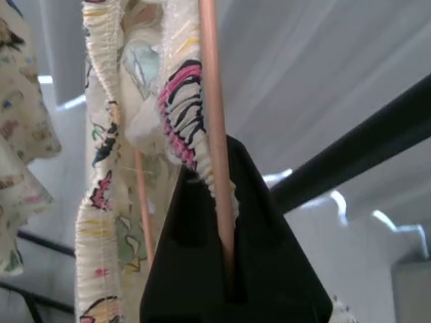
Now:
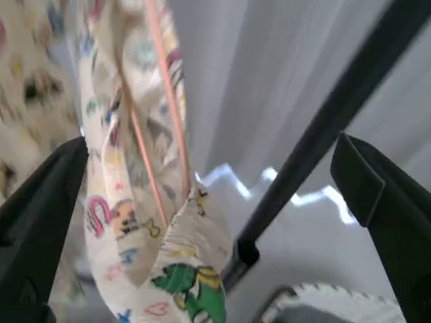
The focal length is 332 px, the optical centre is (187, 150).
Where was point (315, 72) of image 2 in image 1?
[298, 57]
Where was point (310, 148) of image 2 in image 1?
[306, 185]
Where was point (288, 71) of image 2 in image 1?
[272, 51]
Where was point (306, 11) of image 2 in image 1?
out of view
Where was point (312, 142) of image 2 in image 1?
[311, 180]
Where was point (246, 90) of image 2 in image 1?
[224, 63]
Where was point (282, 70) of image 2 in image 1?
[265, 49]
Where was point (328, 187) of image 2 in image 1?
[285, 170]
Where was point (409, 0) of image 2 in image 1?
out of view
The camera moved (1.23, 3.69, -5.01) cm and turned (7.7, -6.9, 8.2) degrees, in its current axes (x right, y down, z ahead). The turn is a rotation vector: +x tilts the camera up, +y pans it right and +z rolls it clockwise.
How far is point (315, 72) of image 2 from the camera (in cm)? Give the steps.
Same point in image 1: (298, 57)
Lens distortion: small
With the camera's turn undone = (298, 57) rotated by (-7.7, 6.9, -8.2) degrees = (328, 83)
Disparity in x = 328 − 315 = 13 px
Pixels from centre = 328 − 187 = 141 px
Depth = (focal length × move right − pixels from centre × move ahead) / disparity = (332 × 1.23 − 141 × (-5.01)) / 13 = (408.36 − (-706.41)) / 13 = 1114.77 / 13 = 85.8 cm
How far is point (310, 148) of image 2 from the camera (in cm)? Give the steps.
Same point in image 1: (306, 185)
Lens distortion: small
With the camera's turn undone = (306, 185) rotated by (-7.7, 6.9, -8.2) degrees = (364, 212)
Disparity in y = 212 − 148 = 64 px
Pixels from centre = 212 − 150 = 62 px
Depth = (focal length × move down − pixels from centre × move ahead) / disparity = (332 × 3.69 − 62 × (-5.01)) / 64 = (1225.08 − (-310.62)) / 64 = 1535.7 / 64 = 24.0 cm
